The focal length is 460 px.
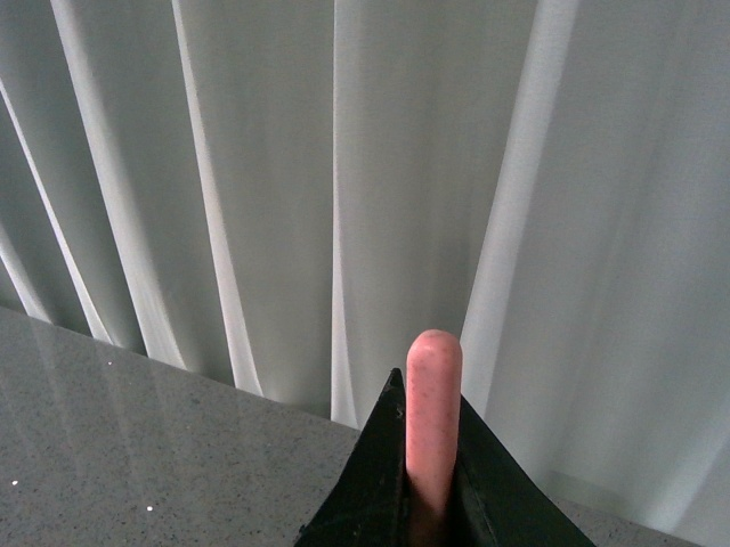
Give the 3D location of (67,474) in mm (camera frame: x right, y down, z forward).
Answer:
(-308, 202, 465)

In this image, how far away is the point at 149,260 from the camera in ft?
1.738

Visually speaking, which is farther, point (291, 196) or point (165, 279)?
point (165, 279)

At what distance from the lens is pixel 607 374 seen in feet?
1.305

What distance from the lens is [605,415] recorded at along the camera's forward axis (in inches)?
16.53

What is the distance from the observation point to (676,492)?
0.388 meters

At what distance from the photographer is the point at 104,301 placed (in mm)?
615

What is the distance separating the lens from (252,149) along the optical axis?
413mm

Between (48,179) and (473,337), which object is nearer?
(473,337)

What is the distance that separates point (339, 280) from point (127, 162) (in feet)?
0.869

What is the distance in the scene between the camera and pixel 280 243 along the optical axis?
0.466 meters

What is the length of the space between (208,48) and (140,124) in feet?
0.421

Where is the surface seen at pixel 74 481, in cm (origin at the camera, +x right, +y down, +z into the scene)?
(-29.7, 20.6, 45.8)

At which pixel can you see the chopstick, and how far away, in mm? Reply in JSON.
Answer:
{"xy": [434, 381], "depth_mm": 70}

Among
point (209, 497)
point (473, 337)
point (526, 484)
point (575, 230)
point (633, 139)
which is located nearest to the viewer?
point (526, 484)

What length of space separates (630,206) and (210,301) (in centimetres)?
46.1

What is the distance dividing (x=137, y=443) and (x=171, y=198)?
0.275m

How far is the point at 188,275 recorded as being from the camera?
1.792 feet
